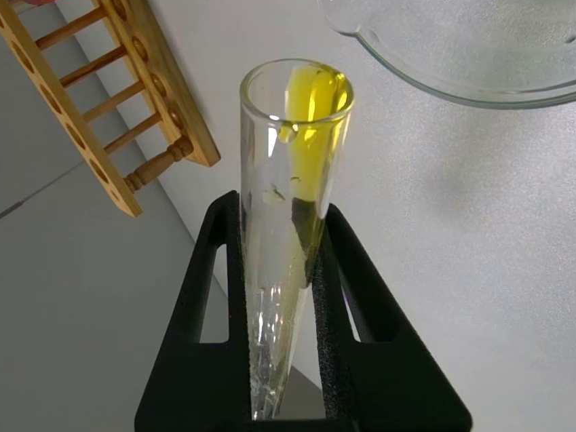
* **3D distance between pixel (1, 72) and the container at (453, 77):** 467 mm
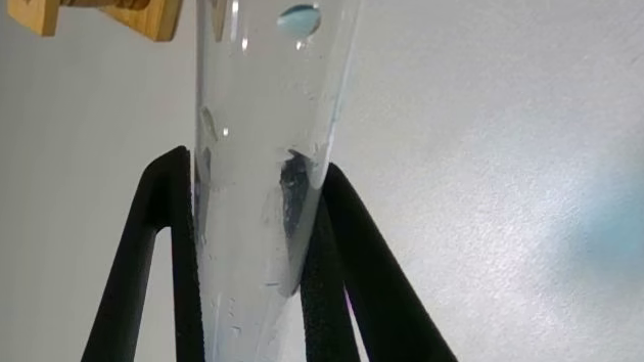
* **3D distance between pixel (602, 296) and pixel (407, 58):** 115 mm
